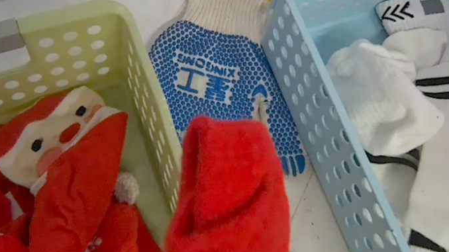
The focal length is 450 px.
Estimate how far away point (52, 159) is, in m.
0.28
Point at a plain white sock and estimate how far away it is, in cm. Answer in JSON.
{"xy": [391, 113], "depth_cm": 29.2}
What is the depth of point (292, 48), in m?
0.31
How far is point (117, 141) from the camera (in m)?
0.28
